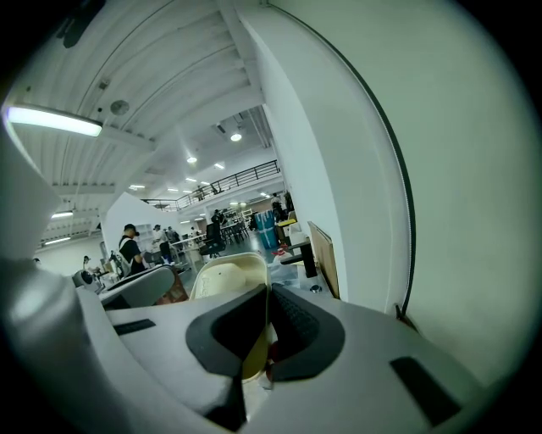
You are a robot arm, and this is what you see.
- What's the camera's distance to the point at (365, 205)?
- About 0.295 meters
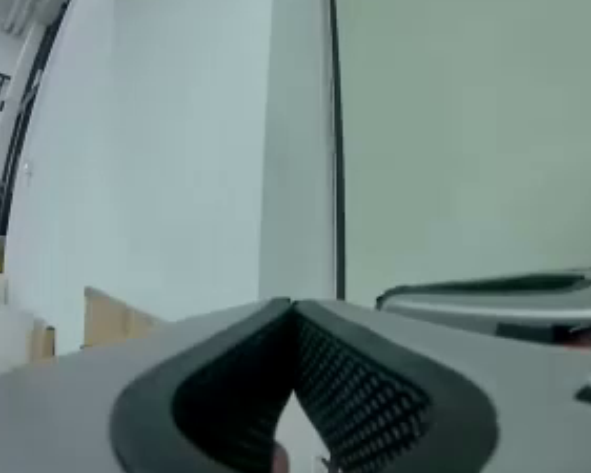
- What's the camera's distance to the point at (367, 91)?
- About 0.649 meters
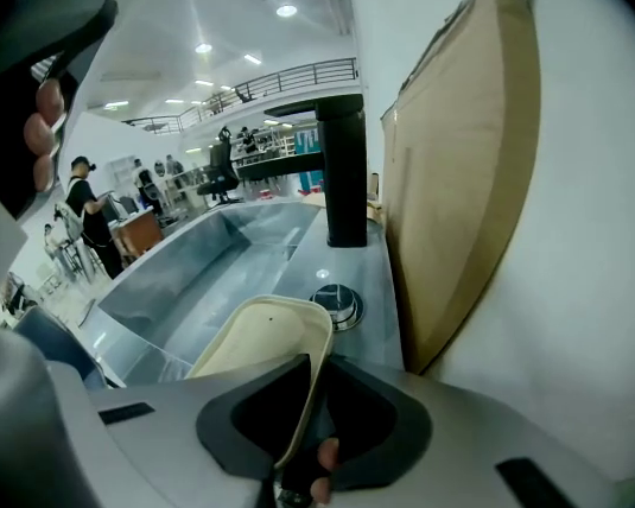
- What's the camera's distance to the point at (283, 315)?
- About 0.130 meters
